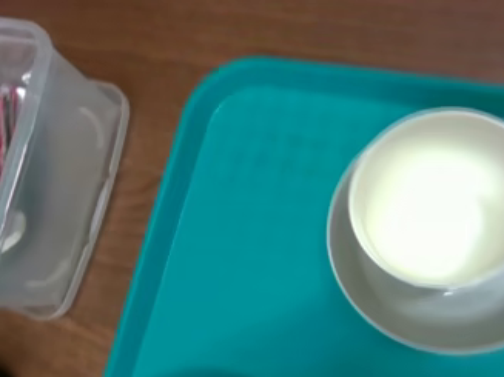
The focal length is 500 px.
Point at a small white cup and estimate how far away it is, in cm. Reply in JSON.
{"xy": [446, 183], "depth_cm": 21.2}
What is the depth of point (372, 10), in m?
0.326
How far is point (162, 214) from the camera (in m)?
0.350
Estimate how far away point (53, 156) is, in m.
0.326
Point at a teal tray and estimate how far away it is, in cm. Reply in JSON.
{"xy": [244, 331], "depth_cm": 32.9}
